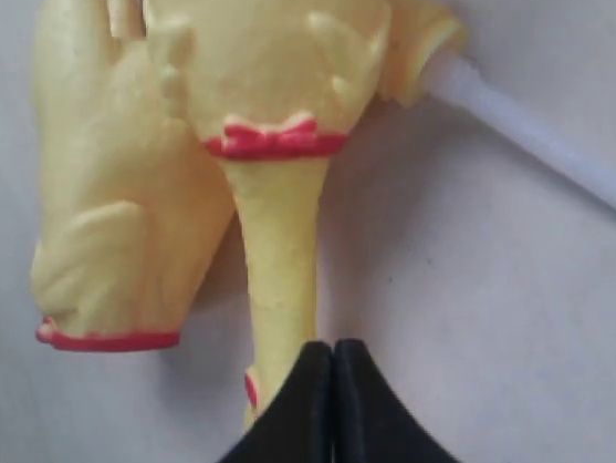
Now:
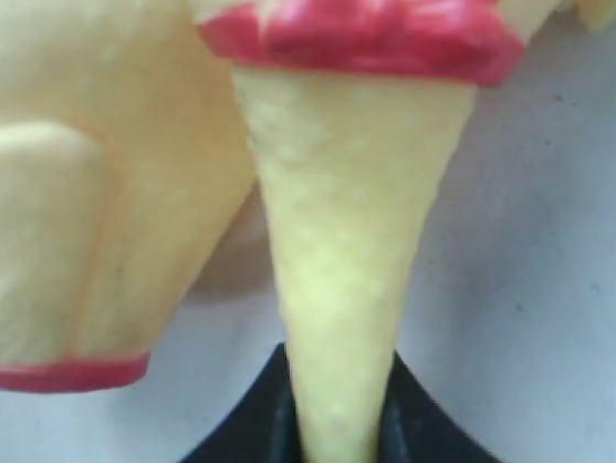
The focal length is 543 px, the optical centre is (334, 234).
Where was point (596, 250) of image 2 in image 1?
[421, 243]
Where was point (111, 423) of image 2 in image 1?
[141, 409]
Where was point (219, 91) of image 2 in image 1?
[181, 185]
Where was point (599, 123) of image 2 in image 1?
[411, 168]
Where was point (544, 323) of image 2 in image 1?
[400, 292]
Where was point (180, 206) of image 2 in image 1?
[168, 249]
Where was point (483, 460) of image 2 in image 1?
on the gripper
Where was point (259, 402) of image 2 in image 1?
on the gripper
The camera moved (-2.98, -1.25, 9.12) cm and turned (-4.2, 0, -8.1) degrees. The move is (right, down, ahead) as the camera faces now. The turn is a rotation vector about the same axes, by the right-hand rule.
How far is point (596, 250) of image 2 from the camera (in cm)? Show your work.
Match in image 1: (421, 243)
Lens distortion: small
Corrected for the turn = (421, 243) rotated by (4.2, 0, 8.1) degrees = (422, 215)
Shift in x = 422 − 596 = -174 px
Pixels from centre = 422 − 334 = 88 px
Depth = (focal length × move right − pixels from centre × move ahead) / shift = (543 × (-2.98) − 88 × 9.12) / (-174) = (-1618.14 − 802.56) / (-174) = -2420.7 / (-174) = 13.9 cm
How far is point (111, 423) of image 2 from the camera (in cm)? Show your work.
Match in image 1: (141, 409)
Lens distortion: small
Corrected for the turn = (141, 409) rotated by (4.2, 0, 8.1) degrees = (125, 338)
Shift in y = 338 − 423 = -85 px
Pixels from centre = 338 − 234 = 104 px
Depth = (focal length × move down − pixels from centre × move ahead) / shift = (543 × (-1.25) − 104 × 9.12) / (-85) = (-678.75 − 948.48) / (-85) = -1627.23 / (-85) = 19.1 cm
